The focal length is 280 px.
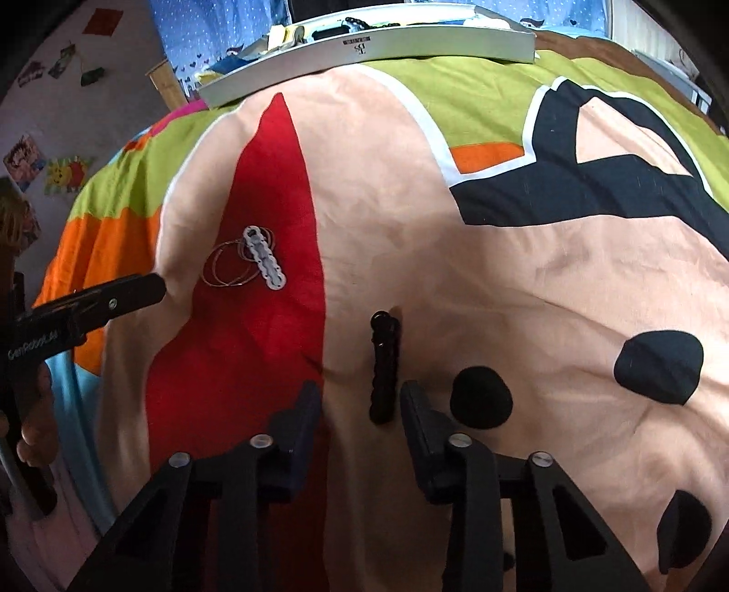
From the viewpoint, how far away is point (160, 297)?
0.138 m

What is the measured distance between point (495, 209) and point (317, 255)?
0.123 metres

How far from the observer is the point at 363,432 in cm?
11.8

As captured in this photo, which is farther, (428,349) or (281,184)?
(281,184)

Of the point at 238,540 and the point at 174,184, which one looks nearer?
the point at 238,540

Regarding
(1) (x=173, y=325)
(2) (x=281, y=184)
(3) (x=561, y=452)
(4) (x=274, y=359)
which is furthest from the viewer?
(2) (x=281, y=184)

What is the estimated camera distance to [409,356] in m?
0.135

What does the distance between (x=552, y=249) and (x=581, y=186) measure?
0.177 feet

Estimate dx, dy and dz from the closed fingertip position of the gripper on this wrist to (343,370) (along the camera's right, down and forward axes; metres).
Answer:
(-0.009, -0.009, 0.013)

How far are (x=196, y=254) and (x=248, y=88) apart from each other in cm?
18.6

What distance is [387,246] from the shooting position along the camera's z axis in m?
0.177

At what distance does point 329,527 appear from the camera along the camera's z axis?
98mm

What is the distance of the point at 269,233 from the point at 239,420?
0.138m

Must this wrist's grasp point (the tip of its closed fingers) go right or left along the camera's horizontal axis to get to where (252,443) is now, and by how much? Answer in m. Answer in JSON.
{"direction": "left", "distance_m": 0.034}

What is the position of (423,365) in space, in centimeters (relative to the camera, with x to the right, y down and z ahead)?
(2.9, 2.3, 12.7)

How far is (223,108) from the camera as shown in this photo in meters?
0.225

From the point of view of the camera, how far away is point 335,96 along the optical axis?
187mm

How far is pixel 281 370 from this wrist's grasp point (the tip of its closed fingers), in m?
0.047

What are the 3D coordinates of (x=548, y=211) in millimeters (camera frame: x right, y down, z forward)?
(122, -67, 141)

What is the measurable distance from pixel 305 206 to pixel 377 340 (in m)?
0.121

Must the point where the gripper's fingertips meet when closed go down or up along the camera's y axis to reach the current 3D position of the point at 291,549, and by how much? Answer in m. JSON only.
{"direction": "down", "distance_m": 0.073}

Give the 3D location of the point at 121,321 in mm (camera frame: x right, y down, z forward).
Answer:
(-193, 4, 166)

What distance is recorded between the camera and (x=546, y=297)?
5.56 inches

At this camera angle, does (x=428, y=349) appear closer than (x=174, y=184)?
Yes

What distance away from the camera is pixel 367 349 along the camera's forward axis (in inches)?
5.84

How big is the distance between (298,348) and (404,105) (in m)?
0.189

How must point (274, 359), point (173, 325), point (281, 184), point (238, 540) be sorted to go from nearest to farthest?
point (238, 540) → point (274, 359) → point (173, 325) → point (281, 184)
